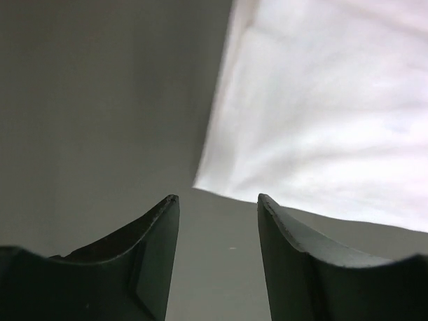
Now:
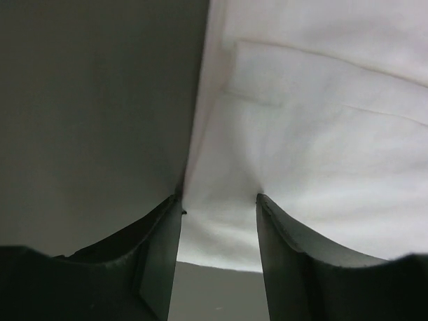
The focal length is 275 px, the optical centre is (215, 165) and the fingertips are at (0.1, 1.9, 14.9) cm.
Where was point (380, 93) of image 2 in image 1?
[377, 32]
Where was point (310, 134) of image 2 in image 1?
[315, 72]
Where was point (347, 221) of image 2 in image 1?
[350, 159]
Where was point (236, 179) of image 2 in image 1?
[256, 112]
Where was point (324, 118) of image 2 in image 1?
[328, 56]
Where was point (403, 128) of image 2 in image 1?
[399, 65]
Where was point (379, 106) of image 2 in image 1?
[376, 44]
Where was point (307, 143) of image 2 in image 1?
[313, 81]
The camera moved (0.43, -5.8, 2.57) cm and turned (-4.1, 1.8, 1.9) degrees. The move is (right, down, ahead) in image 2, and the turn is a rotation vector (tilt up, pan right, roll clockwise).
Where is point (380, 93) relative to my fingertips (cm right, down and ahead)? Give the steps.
Match in image 1: (377, 32)
Lens distortion: small
Corrected for the turn = (377, 32) rotated by (4.1, -1.8, -1.9) degrees = (367, 4)
Shift in y = 4 - 93 = -89 px
Pixels from centre = 4 - 165 = -161 px
Depth = (focal length * move down - pixels from centre * move ahead) / shift = (275 * (-5.8) - (-161) * 2.57) / (-89) = (-1595 - (-413.77)) / (-89) = -1181.23 / (-89) = 13.3 cm
Right of the camera ~ 8.1 cm
Down from the camera ~ -3.6 cm
From the fingertips = (right, down, depth) - fingertips = (8.1, -3.6, 13.3) - (0.1, 1.9, 14.9) = (8.0, -5.5, -1.6) cm
Between the fingers? no
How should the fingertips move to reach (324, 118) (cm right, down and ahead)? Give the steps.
Match in image 1: (328, 56)
Lens distortion: small
Corrected for the turn = (328, 56) rotated by (4.1, -1.8, -1.9) degrees = (317, 30)
Shift in y = 30 - 118 = -88 px
Pixels from centre = 30 - 165 = -135 px
Depth = (focal length * move down - pixels from centre * move ahead) / shift = (275 * (-5.8) - (-135) * 2.57) / (-88) = (-1595 - (-346.95)) / (-88) = -1248.05 / (-88) = 14.2 cm
Right of the camera = (x - centre x) * depth / focal length = (324 - 215) * 14.2 / 275 = 5.6 cm
Down from the camera = (y - centre y) * depth / focal length = (118 - 165) * 14.2 / 275 = -2.4 cm
From the fingertips = (right, down, depth) - fingertips = (5.6, -2.4, 14.2) - (0.1, 1.9, 14.9) = (5.5, -4.3, -0.7) cm
Between the fingers? no
